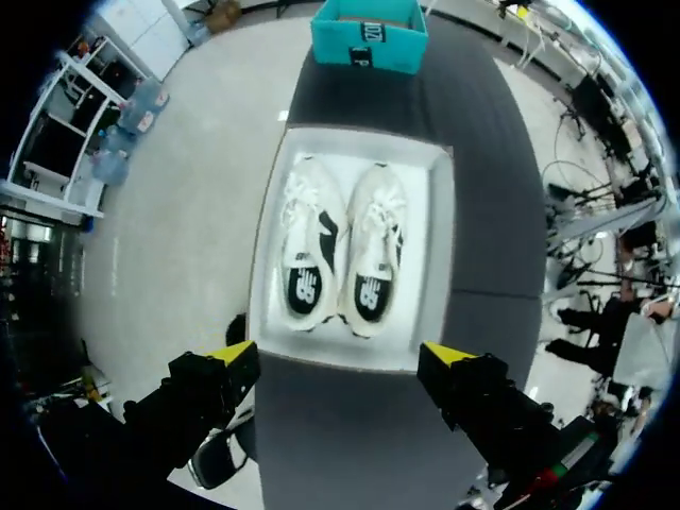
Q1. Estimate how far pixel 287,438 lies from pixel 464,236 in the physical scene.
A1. Around 59.6 cm

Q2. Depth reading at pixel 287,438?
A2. Around 38.5 cm

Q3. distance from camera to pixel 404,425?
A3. Around 38.7 cm

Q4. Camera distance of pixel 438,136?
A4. Around 43.0 cm

